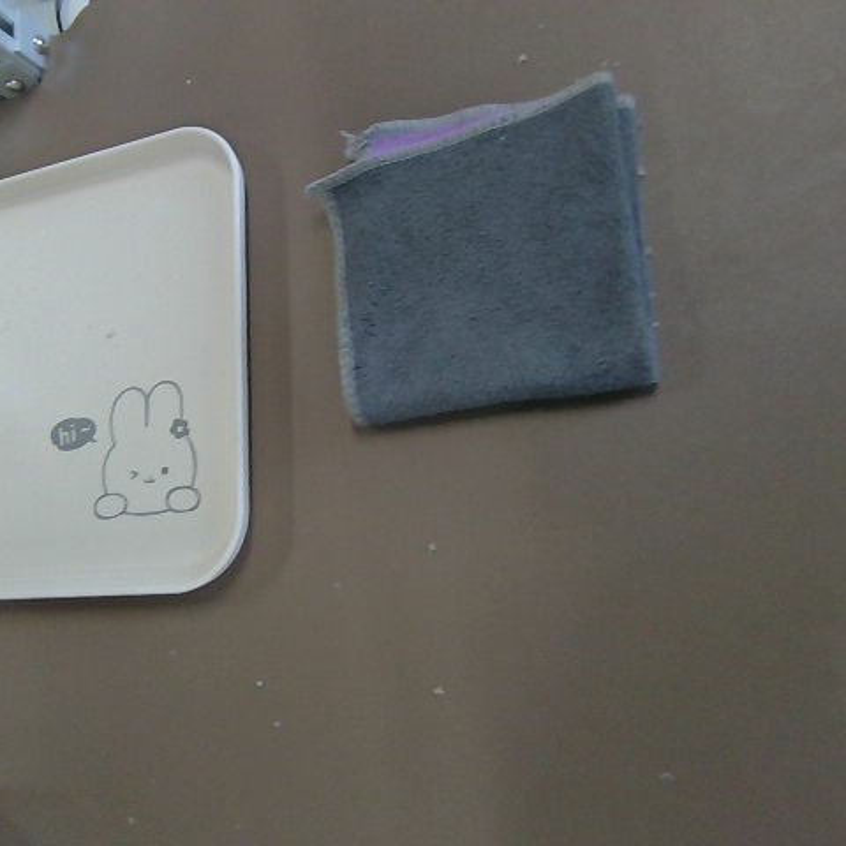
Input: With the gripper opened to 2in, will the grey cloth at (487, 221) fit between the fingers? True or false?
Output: false
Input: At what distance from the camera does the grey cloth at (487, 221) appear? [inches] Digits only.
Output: 13
